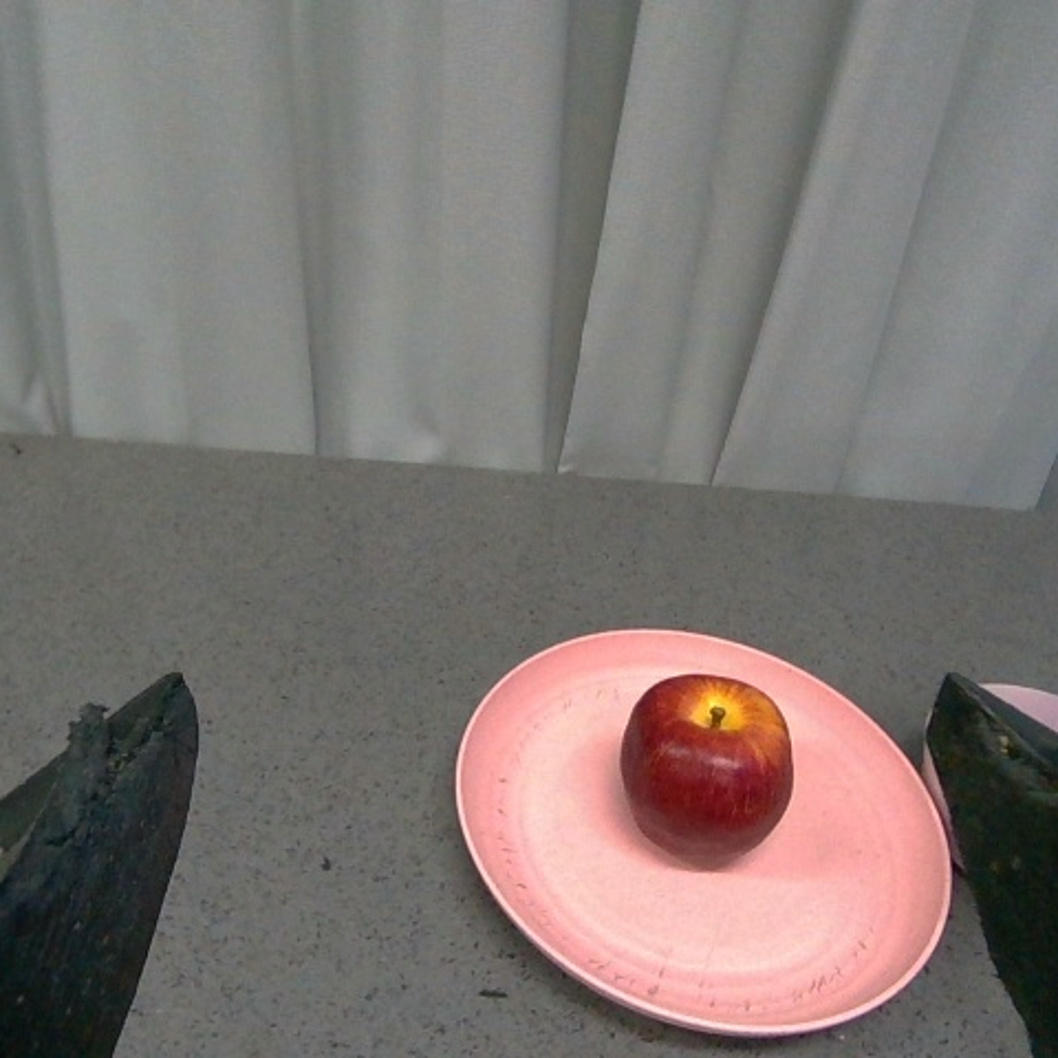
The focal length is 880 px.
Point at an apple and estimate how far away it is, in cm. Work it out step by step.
Location: (706, 748)
Endpoints: (706, 675), (706, 865)
Span in the image = 865 - 675 = 190 px
Actual span ≈ 8.4 cm
Depth = focal length × actual span / span in the image = 880 × 8.4 / 190 = 38.9 cm
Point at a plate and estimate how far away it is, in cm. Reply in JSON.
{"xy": [785, 942], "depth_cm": 37.9}
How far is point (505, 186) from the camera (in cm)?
60.5
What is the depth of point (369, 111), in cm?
59.0
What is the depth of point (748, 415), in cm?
68.3
